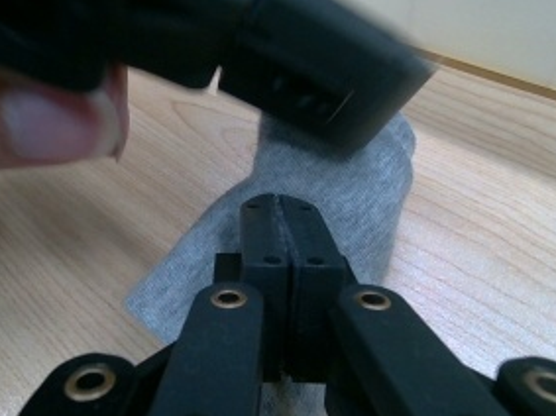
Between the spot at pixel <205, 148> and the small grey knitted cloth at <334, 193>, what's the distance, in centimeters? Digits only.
8

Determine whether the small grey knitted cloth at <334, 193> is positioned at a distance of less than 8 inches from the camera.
yes

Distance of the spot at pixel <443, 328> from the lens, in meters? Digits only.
0.12

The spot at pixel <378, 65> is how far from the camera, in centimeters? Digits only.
8

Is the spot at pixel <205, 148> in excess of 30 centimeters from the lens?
no

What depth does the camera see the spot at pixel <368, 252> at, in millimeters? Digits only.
100

